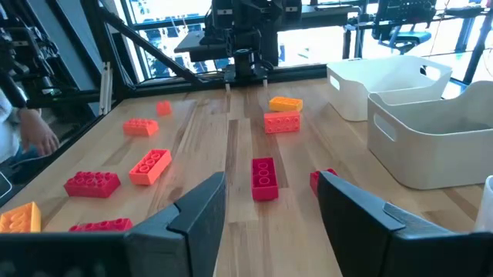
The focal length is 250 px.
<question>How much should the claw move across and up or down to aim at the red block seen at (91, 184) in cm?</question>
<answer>Left by 23.2 centimetres, then down by 12.3 centimetres</answer>
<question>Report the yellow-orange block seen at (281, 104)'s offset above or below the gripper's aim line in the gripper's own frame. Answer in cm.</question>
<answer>Down by 5.5 centimetres</answer>
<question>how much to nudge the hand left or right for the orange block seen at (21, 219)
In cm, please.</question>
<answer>Left by 27.7 centimetres</answer>
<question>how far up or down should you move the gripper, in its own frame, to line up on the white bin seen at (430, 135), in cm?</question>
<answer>Down by 3.1 centimetres</answer>
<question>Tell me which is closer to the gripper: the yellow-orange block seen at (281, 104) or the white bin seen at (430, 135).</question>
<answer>The white bin</answer>
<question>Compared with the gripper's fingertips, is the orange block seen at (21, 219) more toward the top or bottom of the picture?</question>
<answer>Bottom</answer>
